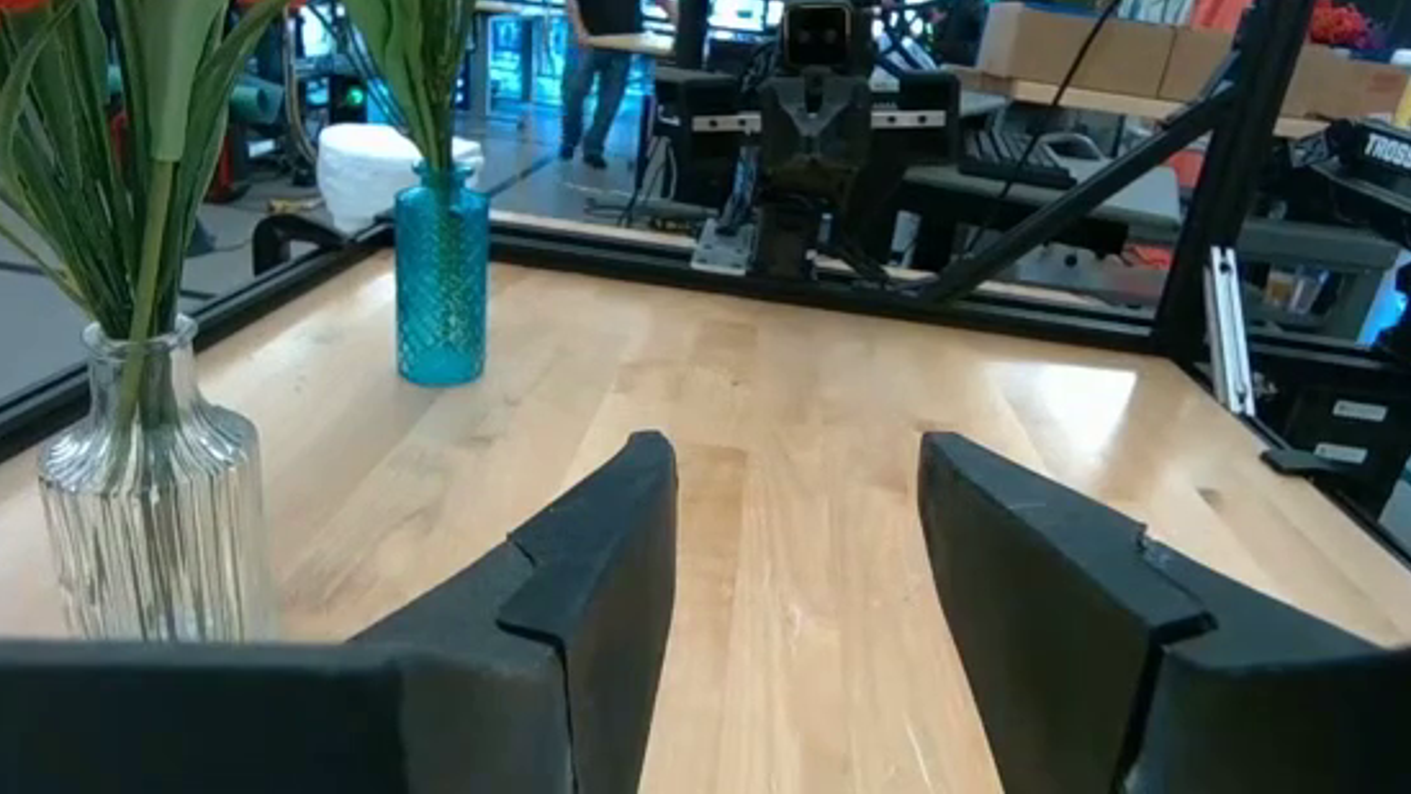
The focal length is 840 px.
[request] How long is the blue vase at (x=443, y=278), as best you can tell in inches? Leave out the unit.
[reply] 4.8
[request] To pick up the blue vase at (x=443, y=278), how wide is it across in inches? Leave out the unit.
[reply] 2.1
